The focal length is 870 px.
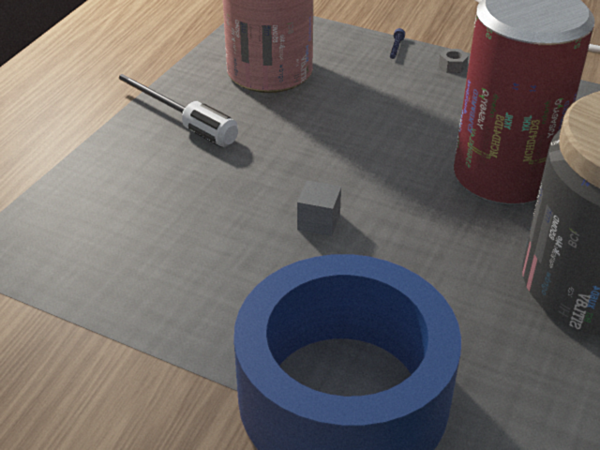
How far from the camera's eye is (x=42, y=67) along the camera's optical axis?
68.0cm

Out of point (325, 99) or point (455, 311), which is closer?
point (455, 311)

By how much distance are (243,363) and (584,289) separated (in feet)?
0.600

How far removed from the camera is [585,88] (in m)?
0.658

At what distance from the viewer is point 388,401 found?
0.377 meters

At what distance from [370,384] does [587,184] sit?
146mm

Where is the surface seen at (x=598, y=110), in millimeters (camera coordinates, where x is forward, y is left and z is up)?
(441, -151, 58)

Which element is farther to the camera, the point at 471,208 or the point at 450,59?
the point at 450,59

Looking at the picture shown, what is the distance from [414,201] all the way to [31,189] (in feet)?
0.812

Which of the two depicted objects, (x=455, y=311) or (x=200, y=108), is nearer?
(x=455, y=311)

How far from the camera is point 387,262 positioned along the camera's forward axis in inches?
17.45

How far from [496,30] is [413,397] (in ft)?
0.715

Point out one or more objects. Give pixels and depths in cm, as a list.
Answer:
- nut (453, 60): 66.9 cm

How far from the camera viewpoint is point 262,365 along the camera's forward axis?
0.393 metres

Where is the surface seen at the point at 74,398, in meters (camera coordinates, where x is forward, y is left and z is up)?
(0.438, 0.113, -0.087)

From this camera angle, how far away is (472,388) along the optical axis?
44.3 centimetres

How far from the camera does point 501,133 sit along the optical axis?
516mm

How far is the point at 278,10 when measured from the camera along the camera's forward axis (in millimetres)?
605
